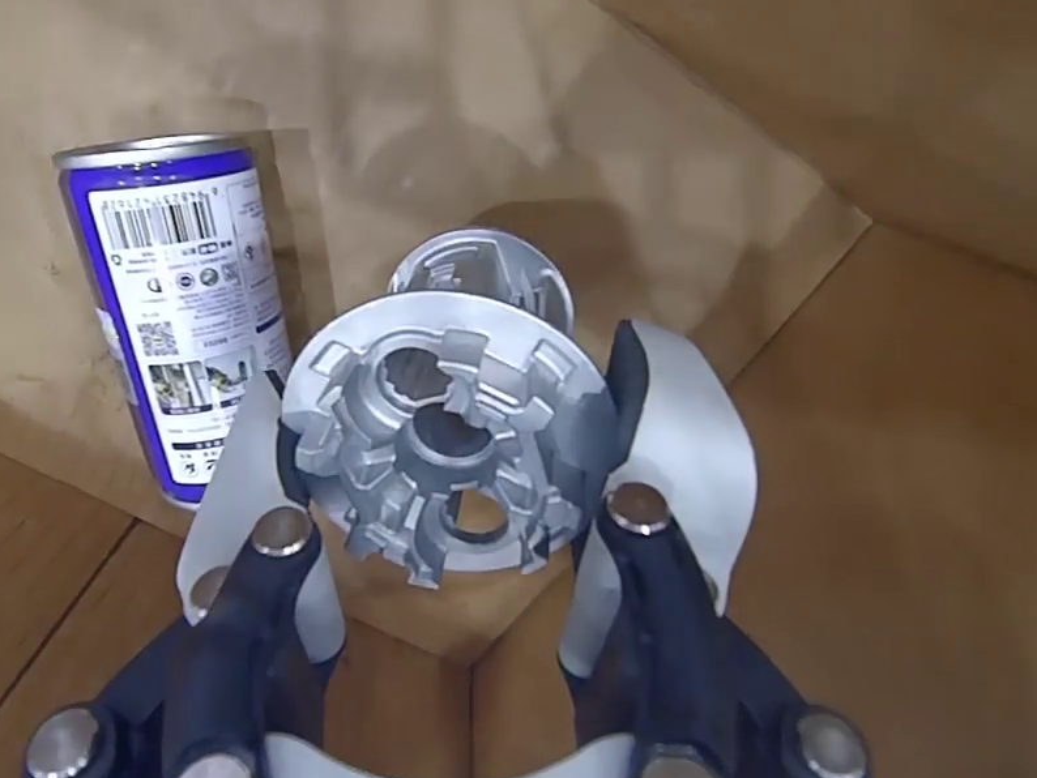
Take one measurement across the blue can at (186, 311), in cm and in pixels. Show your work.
Physical span: about 4.4 cm
Edges: (105, 335), (277, 286)
Span in the image = sqrt((277 - 105)^2 + (335 - 286)^2) = 179 px
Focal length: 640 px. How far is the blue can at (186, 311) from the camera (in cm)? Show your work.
Depth = focal length * physical span / span in the image = 640 * 4.4 / 179 = 15.7 cm
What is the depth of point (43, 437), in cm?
21.3
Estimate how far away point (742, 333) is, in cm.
19.7
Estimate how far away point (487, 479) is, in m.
0.110
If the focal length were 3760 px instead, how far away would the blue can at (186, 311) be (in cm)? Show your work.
Depth = focal length * physical span / span in the image = 3760 * 4.4 / 179 = 92.4 cm
